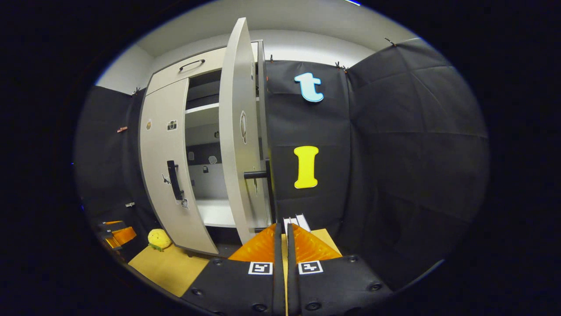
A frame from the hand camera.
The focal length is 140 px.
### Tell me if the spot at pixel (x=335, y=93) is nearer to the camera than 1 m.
yes

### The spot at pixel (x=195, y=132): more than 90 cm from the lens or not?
no

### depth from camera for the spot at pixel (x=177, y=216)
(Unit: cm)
30 cm

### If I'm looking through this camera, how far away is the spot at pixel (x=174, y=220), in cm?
30 cm

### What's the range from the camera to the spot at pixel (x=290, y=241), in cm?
9 cm

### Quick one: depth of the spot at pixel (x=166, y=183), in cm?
28 cm

